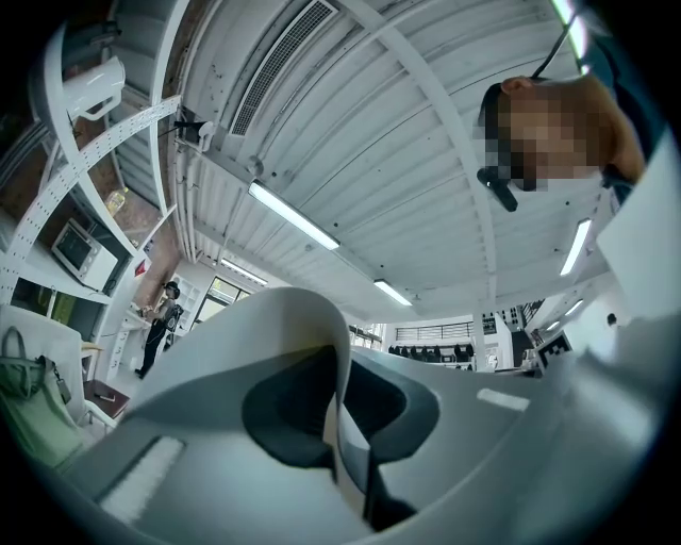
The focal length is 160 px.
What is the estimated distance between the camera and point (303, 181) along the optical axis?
1.688 m

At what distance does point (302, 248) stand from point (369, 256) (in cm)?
119.0

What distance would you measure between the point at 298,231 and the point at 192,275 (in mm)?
3748

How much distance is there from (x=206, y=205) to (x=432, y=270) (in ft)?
13.625

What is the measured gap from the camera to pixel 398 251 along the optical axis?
2.389 metres

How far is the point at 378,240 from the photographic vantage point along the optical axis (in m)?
2.263

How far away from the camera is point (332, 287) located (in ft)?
13.211

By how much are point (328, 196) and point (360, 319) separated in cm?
444.6

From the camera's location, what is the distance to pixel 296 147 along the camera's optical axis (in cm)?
135.4

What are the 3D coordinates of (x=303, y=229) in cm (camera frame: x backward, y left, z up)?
(-179.8, 37.3, 47.5)

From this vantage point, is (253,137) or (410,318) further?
(410,318)

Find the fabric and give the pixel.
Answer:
[309,330]

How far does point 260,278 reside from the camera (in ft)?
12.066

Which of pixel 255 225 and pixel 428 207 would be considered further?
pixel 255 225

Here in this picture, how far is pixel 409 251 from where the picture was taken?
2.331 meters

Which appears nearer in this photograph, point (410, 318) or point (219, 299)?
point (219, 299)

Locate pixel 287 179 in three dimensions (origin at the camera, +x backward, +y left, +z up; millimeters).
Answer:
(-1689, 563, 1067)

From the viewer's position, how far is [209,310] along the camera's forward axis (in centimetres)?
400.3
